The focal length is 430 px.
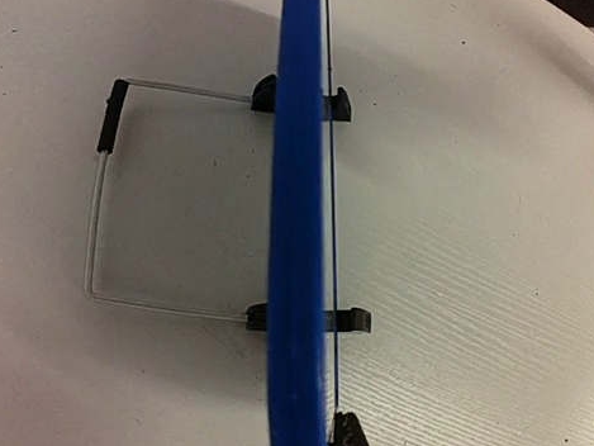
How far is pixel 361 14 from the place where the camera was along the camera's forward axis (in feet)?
1.23

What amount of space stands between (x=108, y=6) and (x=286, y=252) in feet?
1.23

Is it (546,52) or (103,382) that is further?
(546,52)

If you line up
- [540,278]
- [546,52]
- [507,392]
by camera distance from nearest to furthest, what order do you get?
[507,392], [540,278], [546,52]

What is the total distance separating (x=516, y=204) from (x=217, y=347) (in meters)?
0.26

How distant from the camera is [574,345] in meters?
0.29

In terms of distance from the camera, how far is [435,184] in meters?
0.32

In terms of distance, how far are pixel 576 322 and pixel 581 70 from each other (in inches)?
13.08

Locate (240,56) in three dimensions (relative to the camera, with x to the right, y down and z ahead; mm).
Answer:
(-47, -133, 327)

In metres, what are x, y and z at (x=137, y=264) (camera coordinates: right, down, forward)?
(-0.099, 0.026, 0.254)

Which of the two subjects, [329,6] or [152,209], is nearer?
[152,209]

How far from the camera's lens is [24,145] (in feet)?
0.87

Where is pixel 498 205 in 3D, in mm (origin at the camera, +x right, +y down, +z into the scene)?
(164, -13, 325)

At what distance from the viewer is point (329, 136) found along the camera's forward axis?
0.32 meters

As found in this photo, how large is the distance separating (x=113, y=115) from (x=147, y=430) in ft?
0.68

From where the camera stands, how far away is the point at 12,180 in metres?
0.25

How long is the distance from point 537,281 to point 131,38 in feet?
1.26

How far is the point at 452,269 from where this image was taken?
29.5cm

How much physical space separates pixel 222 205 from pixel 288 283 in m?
0.24

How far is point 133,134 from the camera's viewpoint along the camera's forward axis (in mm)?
284

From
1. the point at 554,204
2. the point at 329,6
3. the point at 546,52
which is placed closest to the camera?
the point at 554,204

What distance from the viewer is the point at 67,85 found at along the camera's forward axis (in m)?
0.29

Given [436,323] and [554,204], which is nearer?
[436,323]
